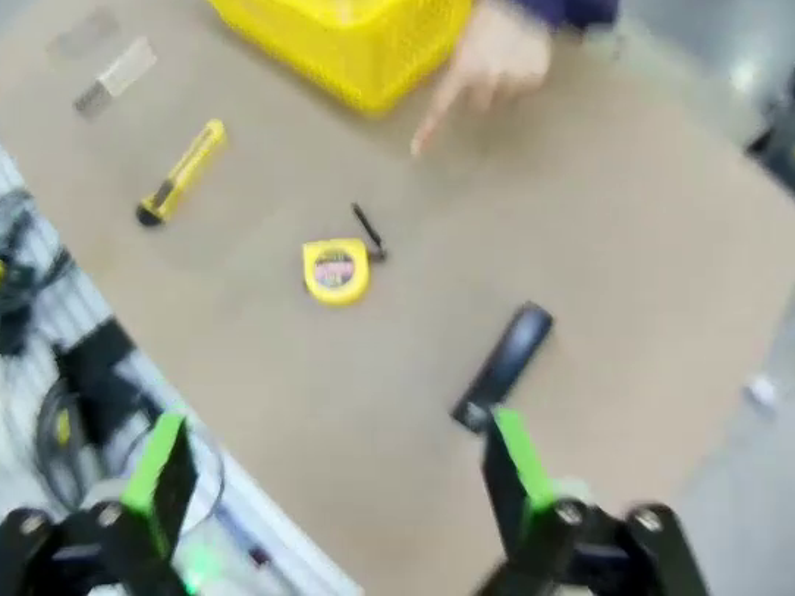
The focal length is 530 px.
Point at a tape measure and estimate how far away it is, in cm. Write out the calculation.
Location: (338, 262)
Edges: (308, 290), (377, 233)
Size in the image = sqrt((377 - 308)^2 + (290 - 233)^2) = 89 px
True size: about 8.6 cm
Depth = focal length * true size / size in the image = 530 * 8.6 / 89 = 51.2 cm
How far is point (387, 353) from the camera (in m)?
0.470
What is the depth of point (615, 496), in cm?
38.7
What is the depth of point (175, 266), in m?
0.541
